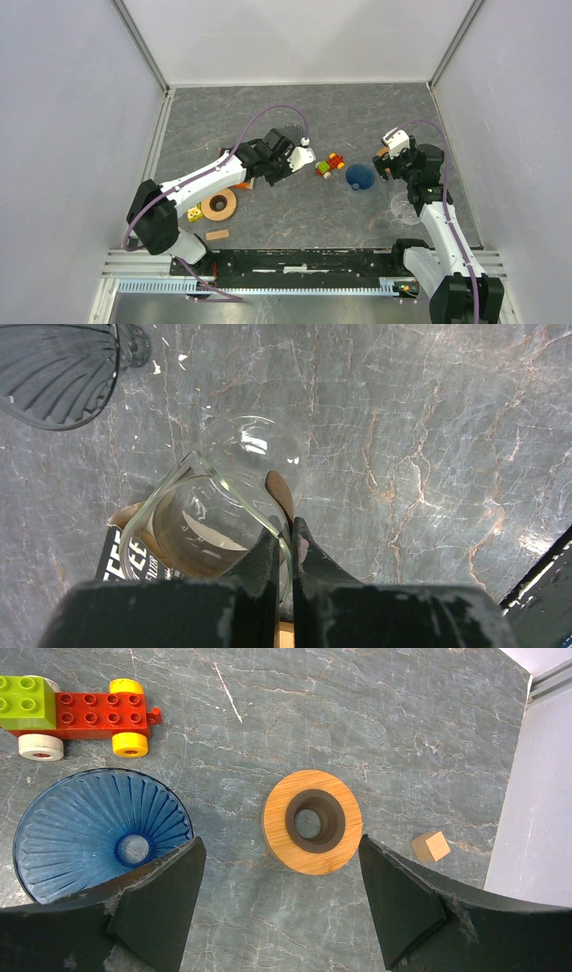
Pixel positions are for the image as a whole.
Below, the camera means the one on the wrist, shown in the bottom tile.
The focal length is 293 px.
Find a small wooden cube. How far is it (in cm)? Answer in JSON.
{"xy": [431, 846], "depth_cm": 30.9}
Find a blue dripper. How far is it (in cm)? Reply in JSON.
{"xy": [101, 829], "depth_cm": 21.9}
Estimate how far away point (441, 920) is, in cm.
7.2
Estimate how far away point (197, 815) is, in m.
0.268
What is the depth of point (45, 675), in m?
0.252
